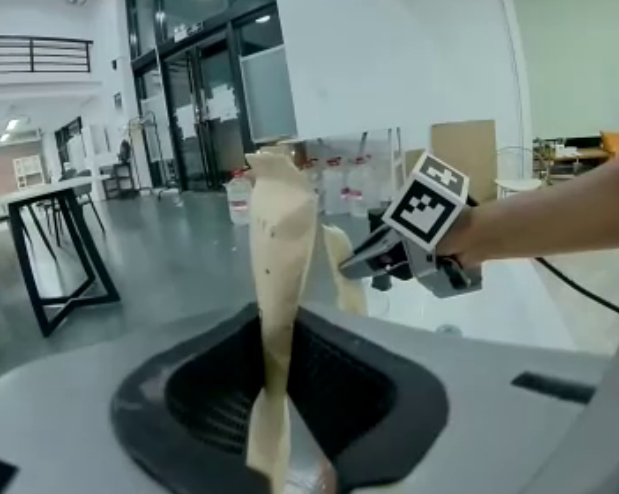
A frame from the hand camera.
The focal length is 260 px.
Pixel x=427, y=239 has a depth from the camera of 30 centimeters.
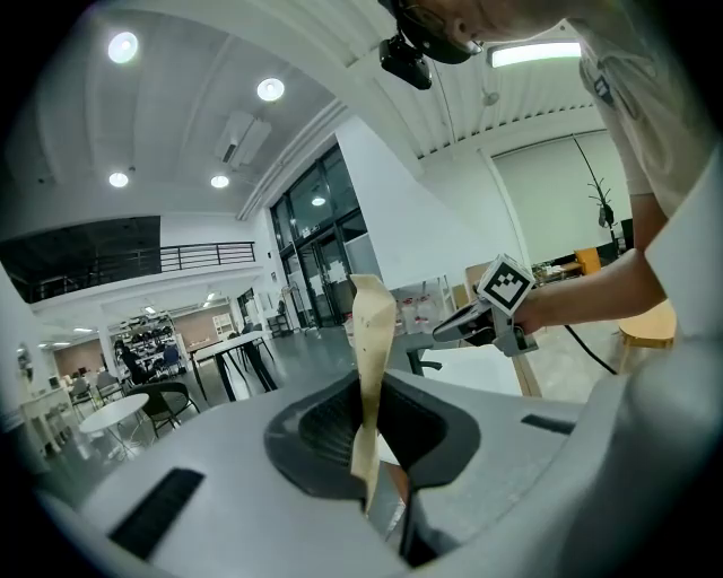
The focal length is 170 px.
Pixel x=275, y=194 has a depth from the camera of 492 centimeters.
